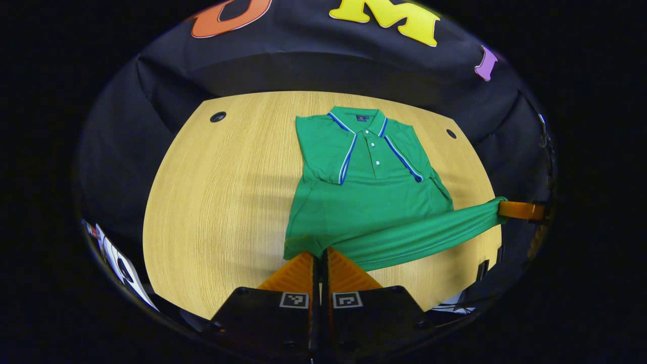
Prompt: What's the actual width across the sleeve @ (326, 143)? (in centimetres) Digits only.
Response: 11.2

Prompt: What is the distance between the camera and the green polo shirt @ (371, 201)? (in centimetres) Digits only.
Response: 29.0

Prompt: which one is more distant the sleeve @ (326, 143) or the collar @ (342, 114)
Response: collar

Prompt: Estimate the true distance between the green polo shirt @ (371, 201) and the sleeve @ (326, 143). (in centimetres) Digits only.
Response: 17.5

